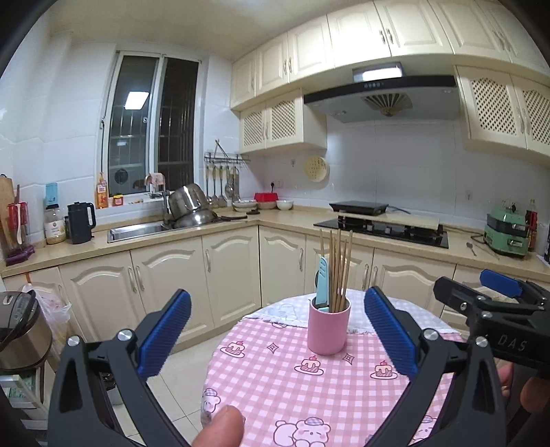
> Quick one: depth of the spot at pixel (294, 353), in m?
I'd say 0.381 meters.
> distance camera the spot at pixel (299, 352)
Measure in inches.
Approximately 15.1 inches.
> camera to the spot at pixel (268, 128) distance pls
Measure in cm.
Roughly 160.3 centimeters.
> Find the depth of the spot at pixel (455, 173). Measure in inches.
Its depth is about 37.5 inches.
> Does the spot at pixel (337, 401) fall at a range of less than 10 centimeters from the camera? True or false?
false
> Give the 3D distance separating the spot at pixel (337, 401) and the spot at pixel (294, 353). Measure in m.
Roughly 0.146 meters in a straight line.
